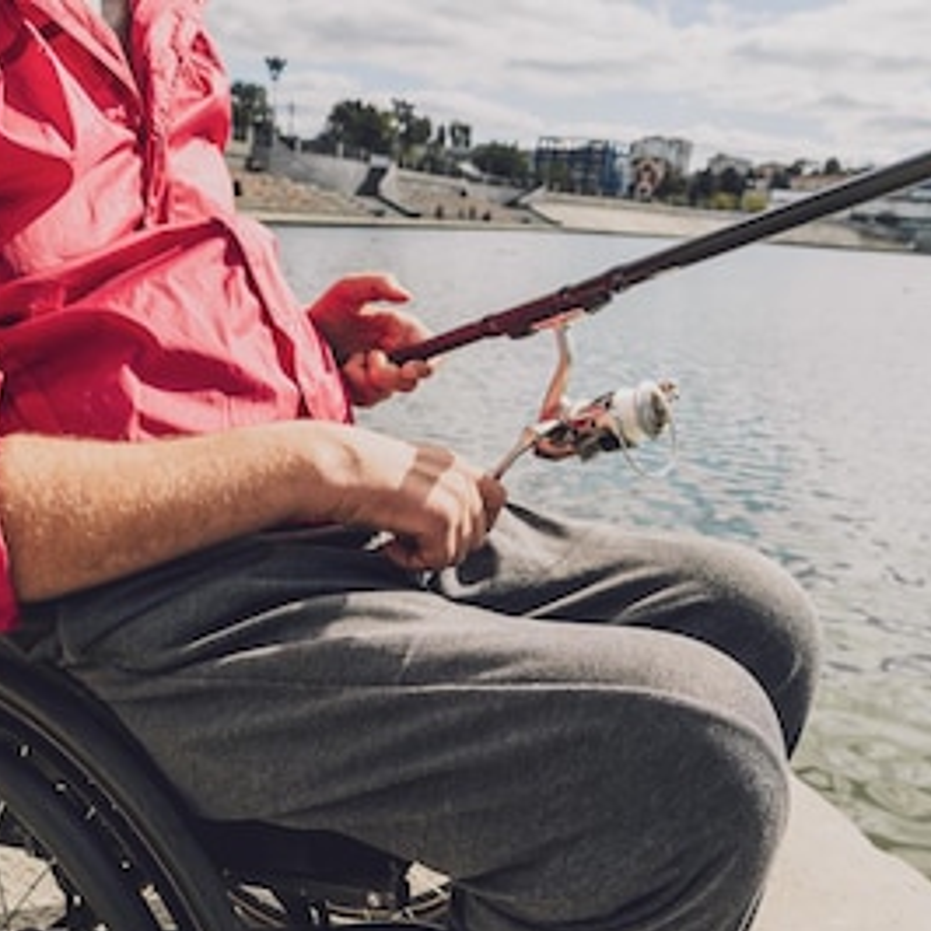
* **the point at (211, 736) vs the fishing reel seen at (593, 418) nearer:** point at (211, 736)
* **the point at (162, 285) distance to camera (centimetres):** 74.2
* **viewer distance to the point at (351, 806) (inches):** 25.5
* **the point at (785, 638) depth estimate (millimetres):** 830
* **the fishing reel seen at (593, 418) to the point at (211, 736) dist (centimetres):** 32.3
